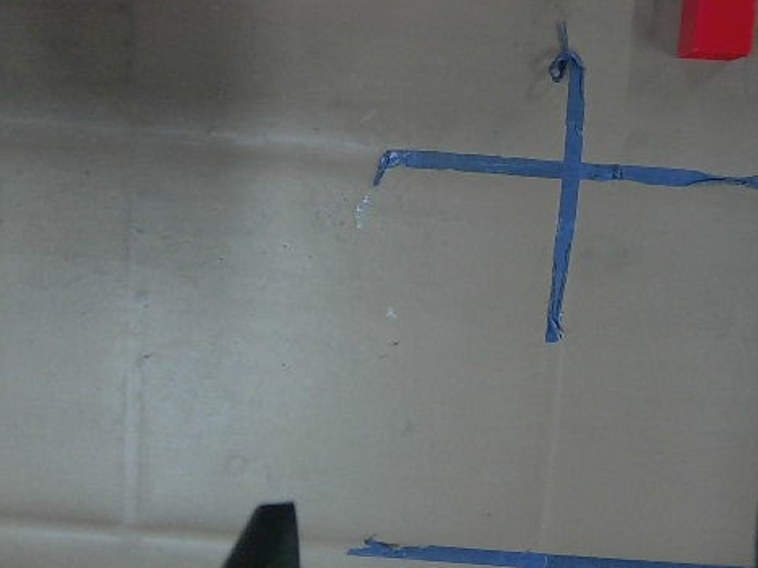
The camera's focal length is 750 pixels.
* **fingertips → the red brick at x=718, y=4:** 319 mm.
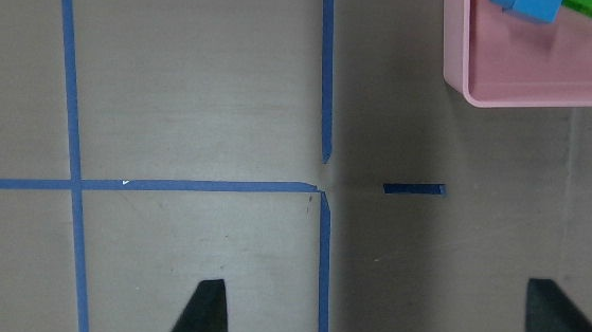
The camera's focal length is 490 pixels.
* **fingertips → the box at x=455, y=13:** 295 mm.
